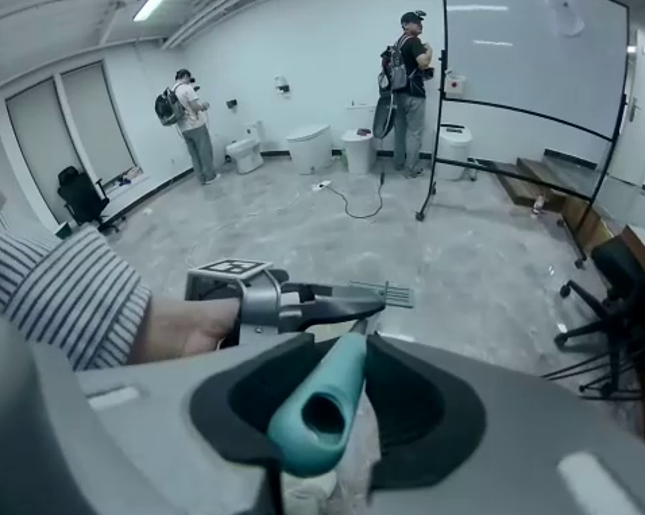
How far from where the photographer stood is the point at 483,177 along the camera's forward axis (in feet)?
5.883

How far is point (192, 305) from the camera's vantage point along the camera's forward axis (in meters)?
0.155

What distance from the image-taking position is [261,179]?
247.1 centimetres

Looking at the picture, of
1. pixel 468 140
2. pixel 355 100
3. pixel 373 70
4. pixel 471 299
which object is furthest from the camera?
pixel 355 100

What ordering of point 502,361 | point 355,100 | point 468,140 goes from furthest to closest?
point 355,100
point 468,140
point 502,361

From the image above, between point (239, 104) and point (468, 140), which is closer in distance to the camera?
point (468, 140)

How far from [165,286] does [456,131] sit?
301.1cm

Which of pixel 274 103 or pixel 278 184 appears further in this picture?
pixel 274 103

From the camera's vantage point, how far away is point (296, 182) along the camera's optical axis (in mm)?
2240

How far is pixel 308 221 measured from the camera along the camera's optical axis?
5.313 ft

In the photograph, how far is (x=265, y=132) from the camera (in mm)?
3042

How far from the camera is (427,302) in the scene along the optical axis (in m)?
0.943

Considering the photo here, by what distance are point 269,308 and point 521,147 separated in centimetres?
318.7

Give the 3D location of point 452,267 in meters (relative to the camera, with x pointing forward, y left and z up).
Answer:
(1.056, -0.755, -0.074)

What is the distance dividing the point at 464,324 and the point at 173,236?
2.444m

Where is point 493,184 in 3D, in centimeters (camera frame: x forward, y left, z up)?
(166.8, -183.1, 75.5)

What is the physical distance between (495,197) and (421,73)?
137.5 centimetres

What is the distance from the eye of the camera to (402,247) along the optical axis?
1248mm

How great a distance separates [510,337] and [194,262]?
6.667ft

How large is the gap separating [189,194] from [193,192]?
0.074 m

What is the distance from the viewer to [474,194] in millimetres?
1563

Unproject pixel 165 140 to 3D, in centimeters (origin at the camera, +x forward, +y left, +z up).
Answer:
(293.0, 297.2, 205.5)

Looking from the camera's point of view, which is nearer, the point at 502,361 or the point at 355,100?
the point at 502,361
